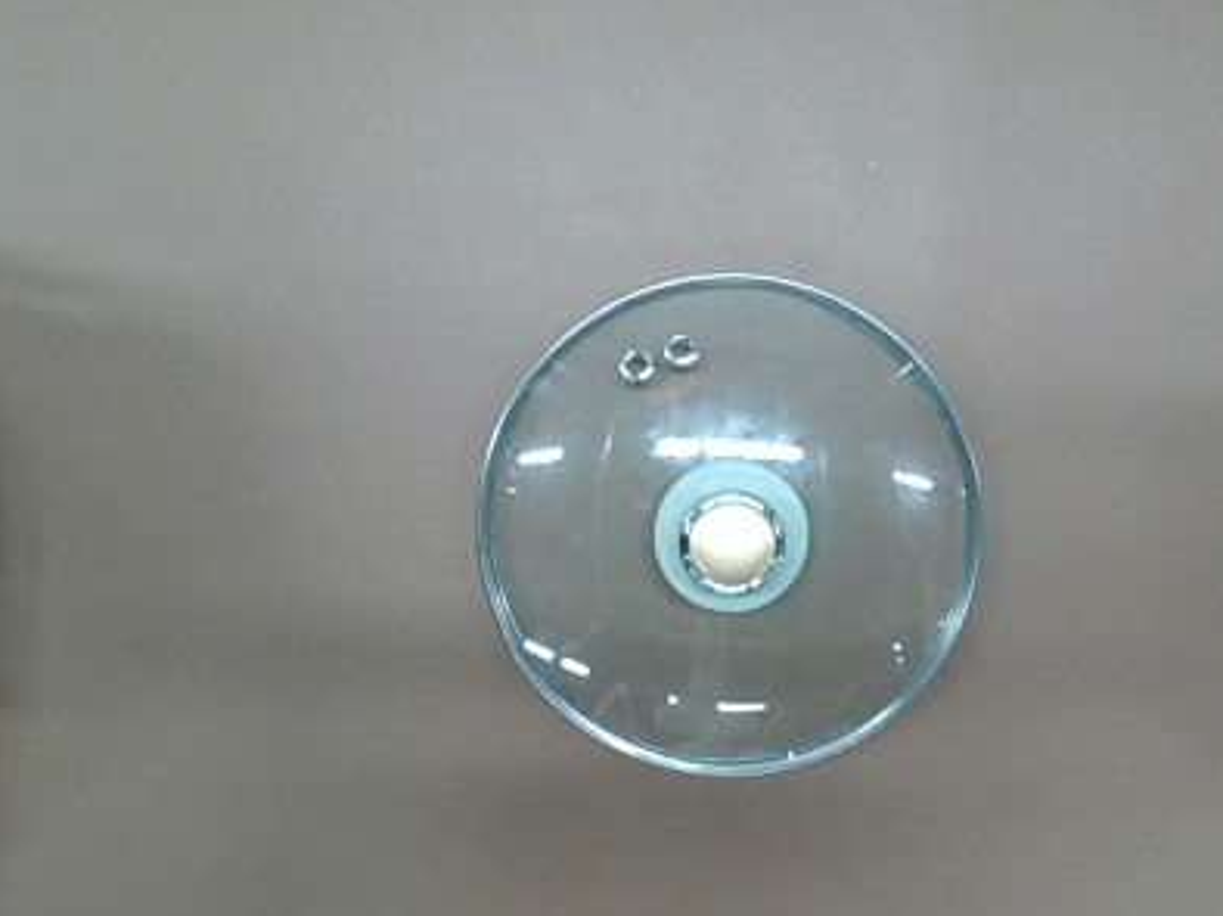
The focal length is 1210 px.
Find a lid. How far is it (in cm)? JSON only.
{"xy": [731, 501], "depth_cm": 56.0}
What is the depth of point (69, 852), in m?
0.588
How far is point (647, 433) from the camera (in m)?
0.569
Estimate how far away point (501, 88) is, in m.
0.543
